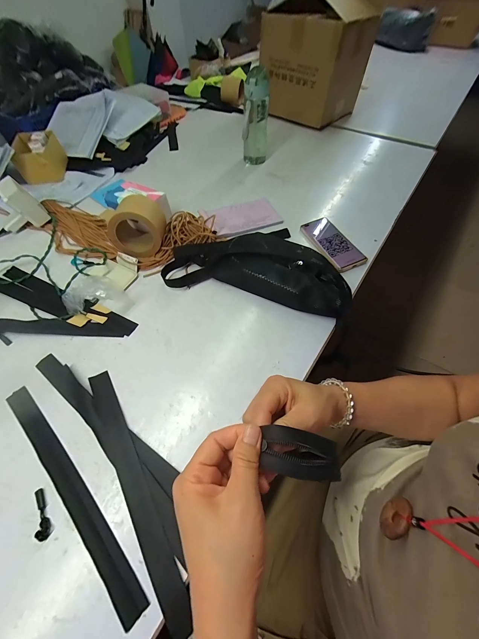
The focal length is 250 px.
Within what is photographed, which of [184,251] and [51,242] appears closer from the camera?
[184,251]

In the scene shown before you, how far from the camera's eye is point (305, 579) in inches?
13.95

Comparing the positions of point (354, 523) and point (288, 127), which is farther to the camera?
point (288, 127)

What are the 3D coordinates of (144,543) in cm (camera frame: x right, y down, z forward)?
(-11.6, 27.3, 30.6)

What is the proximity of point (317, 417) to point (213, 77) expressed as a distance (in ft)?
4.587

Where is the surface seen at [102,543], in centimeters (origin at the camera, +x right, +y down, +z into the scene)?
(-16.8, 27.4, 30.9)

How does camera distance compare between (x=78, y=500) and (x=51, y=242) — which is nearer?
(x=78, y=500)

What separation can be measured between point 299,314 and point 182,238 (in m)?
0.318

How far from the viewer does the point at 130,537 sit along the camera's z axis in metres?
0.310

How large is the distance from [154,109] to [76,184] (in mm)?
391

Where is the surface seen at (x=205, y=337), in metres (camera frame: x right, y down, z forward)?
(-0.063, 0.034, 0.469)

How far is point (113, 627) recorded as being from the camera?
0.879 ft

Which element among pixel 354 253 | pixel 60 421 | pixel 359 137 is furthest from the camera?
pixel 359 137

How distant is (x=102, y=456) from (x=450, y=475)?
0.404m

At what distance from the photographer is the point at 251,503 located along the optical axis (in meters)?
0.175

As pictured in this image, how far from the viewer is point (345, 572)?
0.967ft

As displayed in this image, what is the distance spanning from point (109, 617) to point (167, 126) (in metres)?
1.225

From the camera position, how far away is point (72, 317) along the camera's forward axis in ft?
1.574

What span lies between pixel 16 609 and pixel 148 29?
268.6 cm

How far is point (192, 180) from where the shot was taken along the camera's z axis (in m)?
0.812

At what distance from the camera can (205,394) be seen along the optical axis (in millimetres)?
408

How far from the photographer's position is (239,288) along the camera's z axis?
0.517 metres

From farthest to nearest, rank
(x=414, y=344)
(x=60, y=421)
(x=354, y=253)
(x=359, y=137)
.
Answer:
(x=414, y=344), (x=359, y=137), (x=354, y=253), (x=60, y=421)
